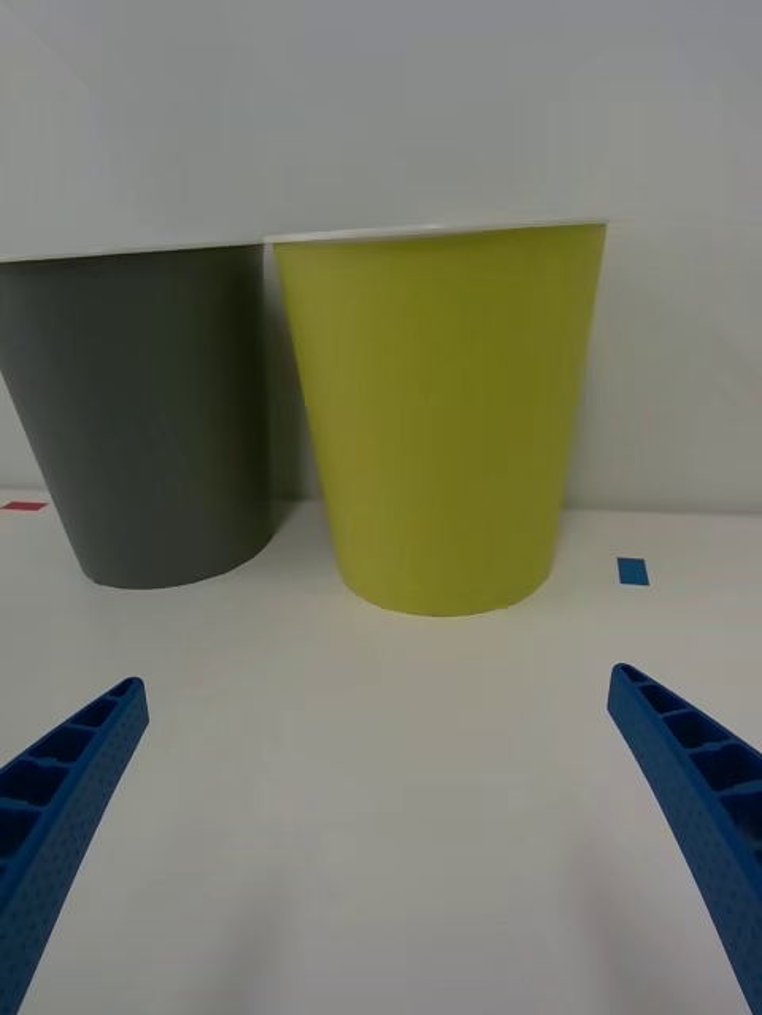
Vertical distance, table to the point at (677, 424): 8 cm
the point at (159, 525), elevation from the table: 5 cm
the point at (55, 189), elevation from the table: 28 cm
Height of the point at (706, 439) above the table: 7 cm
